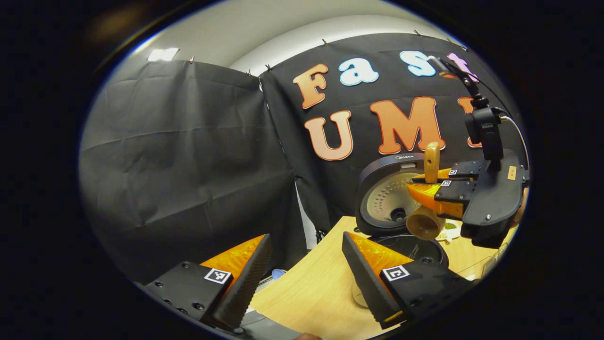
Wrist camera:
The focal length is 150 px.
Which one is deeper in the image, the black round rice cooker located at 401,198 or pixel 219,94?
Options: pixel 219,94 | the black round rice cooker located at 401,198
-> pixel 219,94
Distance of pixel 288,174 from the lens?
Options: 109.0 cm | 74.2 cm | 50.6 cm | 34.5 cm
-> 109.0 cm
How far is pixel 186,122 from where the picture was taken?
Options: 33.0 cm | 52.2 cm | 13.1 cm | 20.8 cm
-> 52.2 cm
